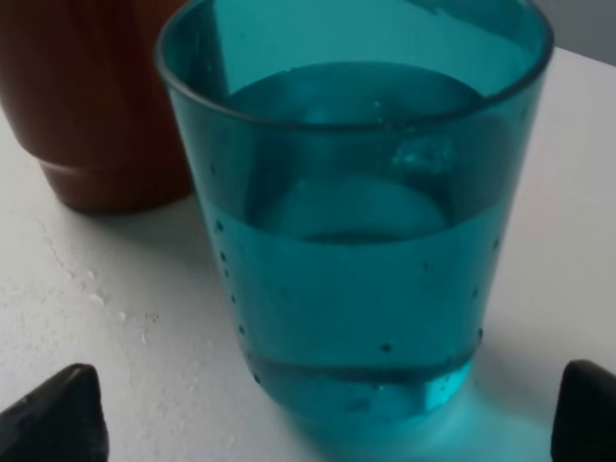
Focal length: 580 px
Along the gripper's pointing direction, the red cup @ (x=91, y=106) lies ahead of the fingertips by 9 centimetres.
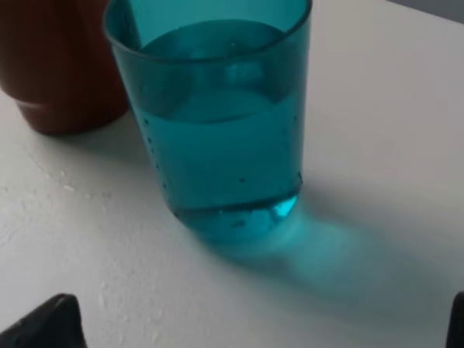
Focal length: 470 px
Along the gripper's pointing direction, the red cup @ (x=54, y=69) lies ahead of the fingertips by 15 centimetres.
